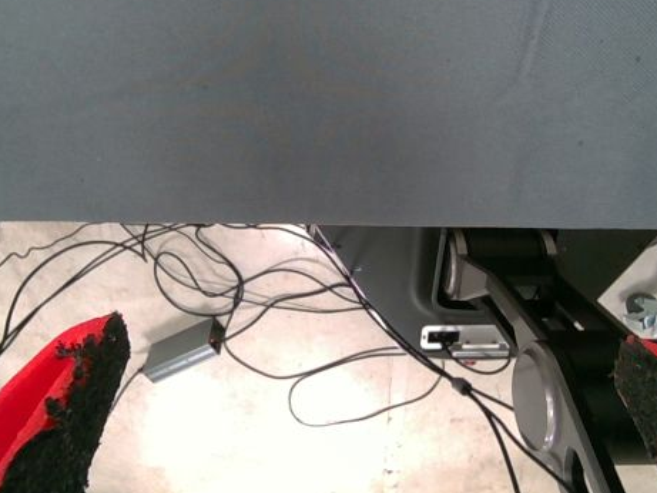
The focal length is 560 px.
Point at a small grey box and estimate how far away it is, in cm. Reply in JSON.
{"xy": [197, 342], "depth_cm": 144.7}
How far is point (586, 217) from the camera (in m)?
0.258
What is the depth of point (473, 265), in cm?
86.0
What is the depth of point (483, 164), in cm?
24.2
